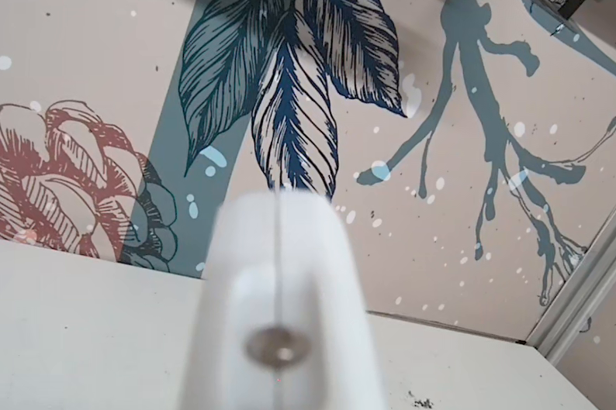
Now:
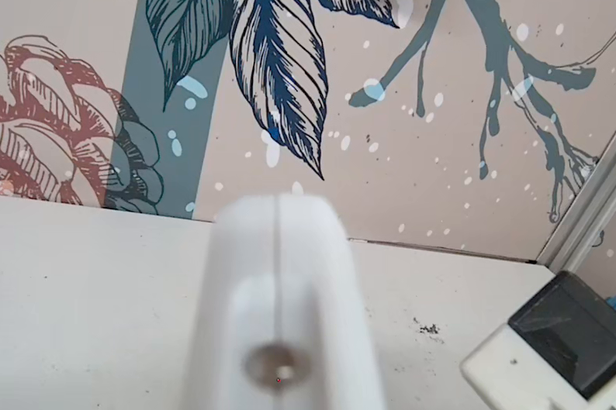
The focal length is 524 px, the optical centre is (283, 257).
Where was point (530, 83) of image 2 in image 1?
[525, 175]
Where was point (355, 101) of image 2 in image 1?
[363, 180]
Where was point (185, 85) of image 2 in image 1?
[207, 154]
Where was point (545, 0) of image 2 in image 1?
[541, 102]
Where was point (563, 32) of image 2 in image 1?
[556, 132]
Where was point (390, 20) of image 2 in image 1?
[399, 110]
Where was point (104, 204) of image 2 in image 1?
[120, 258]
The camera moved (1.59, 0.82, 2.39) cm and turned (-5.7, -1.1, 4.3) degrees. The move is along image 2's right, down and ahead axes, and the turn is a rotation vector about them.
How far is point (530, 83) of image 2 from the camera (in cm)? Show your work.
Same point in image 1: (525, 175)
Lens distortion: small, but non-square pixels can throw off triangulation
Depth by eye ~ 62.4 cm
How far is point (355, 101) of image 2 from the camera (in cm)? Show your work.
Same point in image 1: (363, 180)
Lens distortion: small, but non-square pixels can throw off triangulation
Depth by eye ~ 55.3 cm
